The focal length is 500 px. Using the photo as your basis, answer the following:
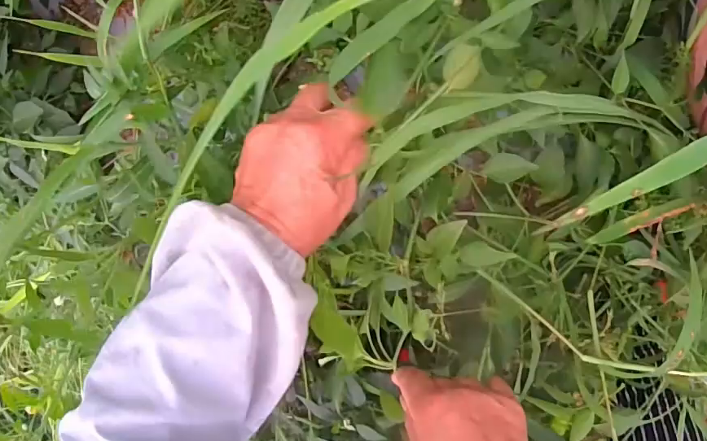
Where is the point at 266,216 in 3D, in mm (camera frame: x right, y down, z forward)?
(-49, -2, 278)

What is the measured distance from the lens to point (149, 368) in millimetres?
249

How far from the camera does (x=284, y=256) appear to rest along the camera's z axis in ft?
0.91

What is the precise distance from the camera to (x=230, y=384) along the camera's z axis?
265 millimetres

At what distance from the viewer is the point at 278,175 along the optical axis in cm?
28.1

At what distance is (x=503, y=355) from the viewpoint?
0.40 metres

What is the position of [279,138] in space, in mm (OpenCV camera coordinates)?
(-43, -46, 283)

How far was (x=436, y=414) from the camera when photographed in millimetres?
307

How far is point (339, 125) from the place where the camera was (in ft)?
0.93

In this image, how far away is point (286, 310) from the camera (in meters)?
0.27

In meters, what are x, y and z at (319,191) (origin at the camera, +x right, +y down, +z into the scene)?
(-0.019, -0.016, 0.282)

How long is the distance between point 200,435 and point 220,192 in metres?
0.16

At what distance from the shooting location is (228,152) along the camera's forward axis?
34.9 cm
